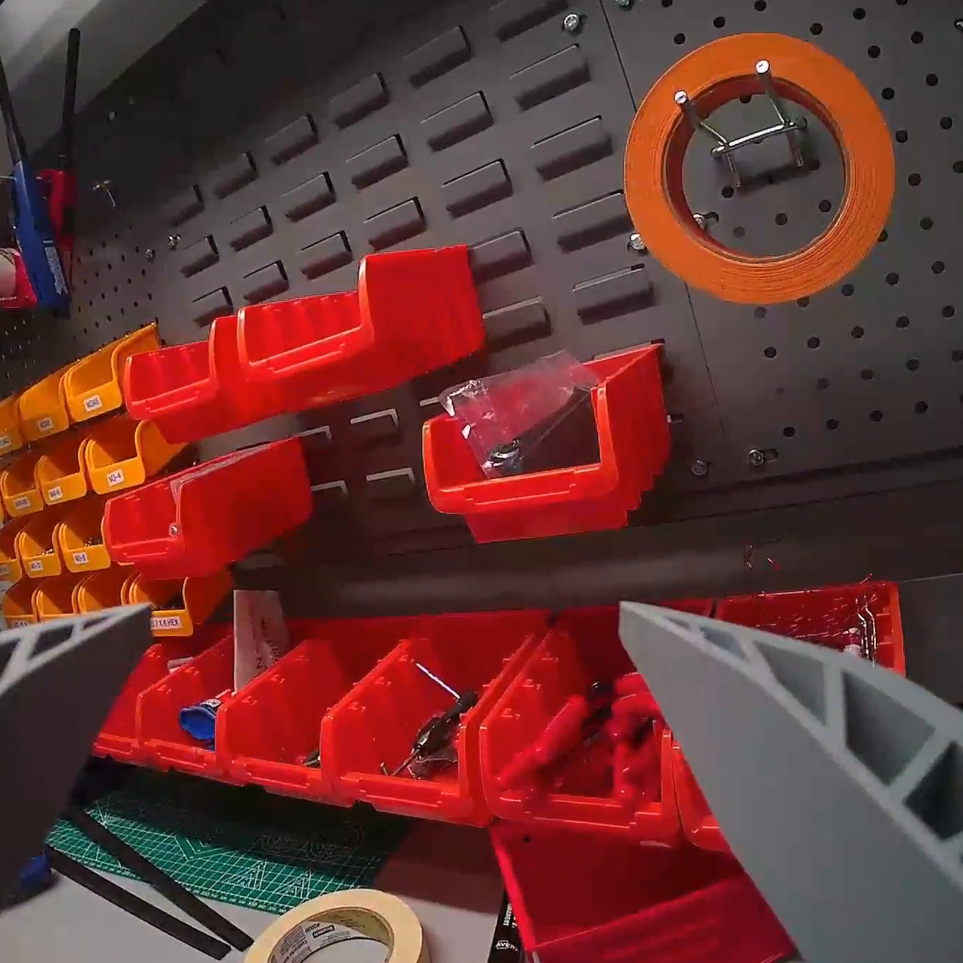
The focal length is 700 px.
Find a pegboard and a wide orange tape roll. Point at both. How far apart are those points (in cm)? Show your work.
Pegboard: pixel (432, 70), depth: about 49.1 cm
Wide orange tape roll: pixel (718, 70), depth: about 27.9 cm
Difference across the image: about 15.2 cm
Depth difference = 49.1 - 27.9 = 21.2 cm
Total distance = sqrt(difference across the image^2 + depth difference^2) = sqrt(15.2^2 + 21.2^2) = 26.1 cm
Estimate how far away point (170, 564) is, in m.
0.53
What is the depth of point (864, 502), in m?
0.40
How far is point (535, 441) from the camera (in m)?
0.39
